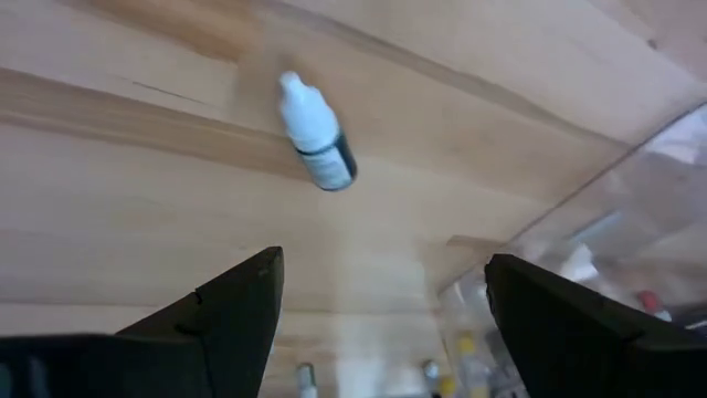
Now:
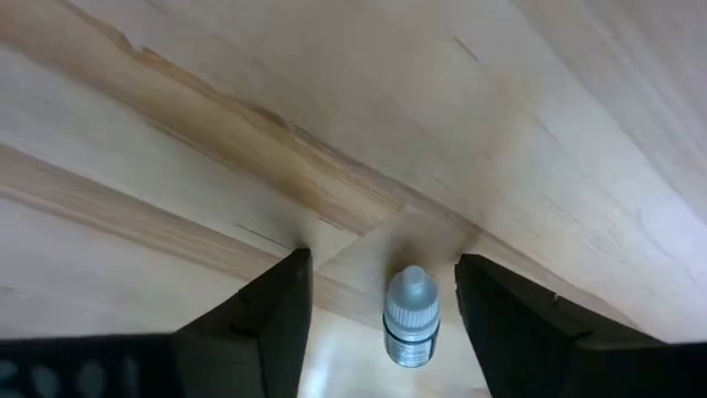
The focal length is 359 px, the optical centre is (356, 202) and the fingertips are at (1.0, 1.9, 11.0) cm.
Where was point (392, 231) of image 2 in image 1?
[260, 48]
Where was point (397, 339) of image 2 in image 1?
[306, 155]
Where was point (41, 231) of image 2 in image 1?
out of view
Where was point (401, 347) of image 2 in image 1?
[314, 163]
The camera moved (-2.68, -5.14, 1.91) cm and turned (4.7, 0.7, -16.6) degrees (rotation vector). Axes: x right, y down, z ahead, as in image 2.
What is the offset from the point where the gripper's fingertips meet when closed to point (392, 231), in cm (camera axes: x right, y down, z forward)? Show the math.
In image 1: (260, 48)
Lens distortion: small
With the camera's turn undone = (260, 48) rotated by (-4.7, -0.7, 16.6) degrees = (301, 60)
Shift in y = 60 - 231 = -171 px
Pixels from centre = 60 - 202 = -142 px
Depth = (focal length * move down - pixels from centre * move ahead) / shift = (359 * (-5.14) - (-142) * 1.91) / (-171) = (-1845.26 - (-271.22)) / (-171) = -1574.04 / (-171) = 9.2 cm
Right of the camera = (x - centre x) * depth / focal length = (392 - 356) * 9.2 / 359 = 0.9 cm
Down from the camera = (y - centre y) * depth / focal length = (231 - 202) * 9.2 / 359 = 0.7 cm
Offset = (right, down, depth) - fingertips = (0.9, 0.7, 9.2) - (1.0, 1.9, 11.0) = (-0.1, -1.2, -1.8) cm
Between the fingers? maybe
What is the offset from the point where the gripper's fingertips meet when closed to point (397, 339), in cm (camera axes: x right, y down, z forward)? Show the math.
In image 1: (306, 155)
Lens distortion: small
With the camera's turn undone = (306, 155) rotated by (-4.7, -0.7, 16.6) degrees = (313, 171)
Shift in y = 171 - 339 = -168 px
Pixels from centre = 171 - 202 = -31 px
Depth = (focal length * move down - pixels from centre * move ahead) / shift = (359 * (-5.14) - (-31) * 1.91) / (-168) = (-1845.26 - (-59.21)) / (-168) = -1786.05 / (-168) = 10.6 cm
Right of the camera = (x - centre x) * depth / focal length = (397 - 356) * 10.6 / 359 = 1.2 cm
Down from the camera = (y - centre y) * depth / focal length = (339 - 202) * 10.6 / 359 = 4.0 cm
Offset = (right, down, depth) - fingertips = (1.2, 4.0, 10.6) - (1.0, 1.9, 11.0) = (0.2, 2.1, -0.4) cm
Between the fingers? no
